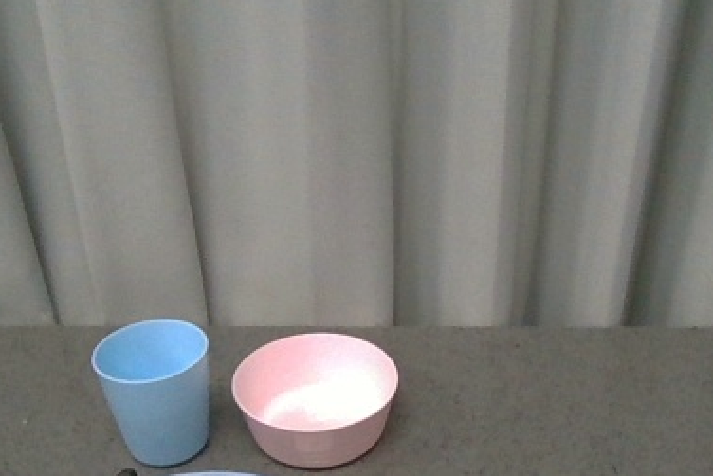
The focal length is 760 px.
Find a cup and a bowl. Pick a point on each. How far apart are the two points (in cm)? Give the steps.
Cup: at (152, 363), depth ≈ 56.0 cm
Bowl: at (311, 391), depth ≈ 60.9 cm
Offset in the image plane ≈ 11.7 cm
Depth offset = 60.9 − 56.0 = 4.9 cm
Distance = √(offset in the image plane² + depth offset²) = √(11.7² + 4.9²) = 12.7 cm
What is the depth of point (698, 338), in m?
0.688
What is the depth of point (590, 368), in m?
0.645
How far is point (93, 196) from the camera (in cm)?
62.6
